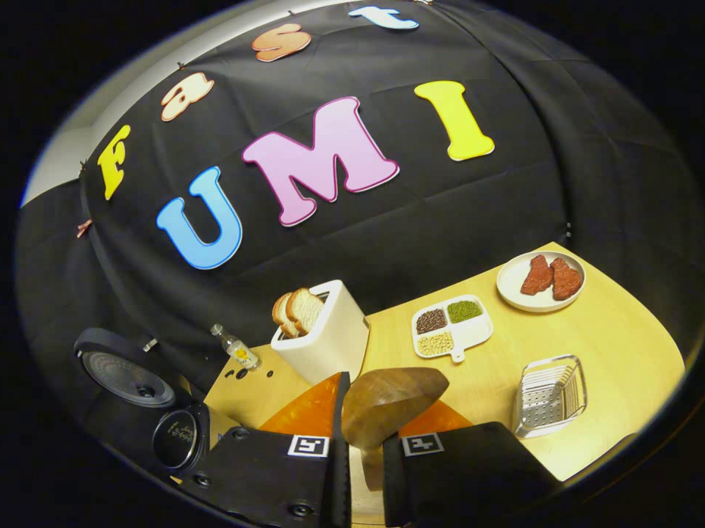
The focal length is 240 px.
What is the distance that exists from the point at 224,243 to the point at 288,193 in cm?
25.3

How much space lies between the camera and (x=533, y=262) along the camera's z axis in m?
0.441

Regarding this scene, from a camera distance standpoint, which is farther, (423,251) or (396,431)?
(423,251)

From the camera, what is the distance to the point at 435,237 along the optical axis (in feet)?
2.072

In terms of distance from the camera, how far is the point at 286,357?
39.7 centimetres

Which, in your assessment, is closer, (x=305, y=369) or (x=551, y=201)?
(x=305, y=369)

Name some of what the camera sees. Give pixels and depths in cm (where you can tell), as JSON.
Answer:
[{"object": "white toaster", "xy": [324, 338], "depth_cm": 37.9}, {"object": "small bottle", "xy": [236, 349], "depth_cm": 55.9}, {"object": "cooker", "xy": [133, 382]}, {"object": "wooden spoon", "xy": [391, 399], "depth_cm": 6.4}, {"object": "chopstick holder", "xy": [548, 396]}]

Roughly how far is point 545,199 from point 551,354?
638 millimetres

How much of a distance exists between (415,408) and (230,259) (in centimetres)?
68.7

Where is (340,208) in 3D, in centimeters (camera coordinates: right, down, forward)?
(-3.2, -16.2, 59.5)

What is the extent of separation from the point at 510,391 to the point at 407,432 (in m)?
0.311

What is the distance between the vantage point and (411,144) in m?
0.537

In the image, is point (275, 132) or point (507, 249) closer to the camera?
point (275, 132)

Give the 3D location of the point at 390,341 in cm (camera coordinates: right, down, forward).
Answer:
(8.3, 19.6, 49.8)

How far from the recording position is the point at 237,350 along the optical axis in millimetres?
563

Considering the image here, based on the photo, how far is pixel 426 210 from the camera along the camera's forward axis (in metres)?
0.604

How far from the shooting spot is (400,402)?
63 millimetres

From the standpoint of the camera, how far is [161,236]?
1.940 feet
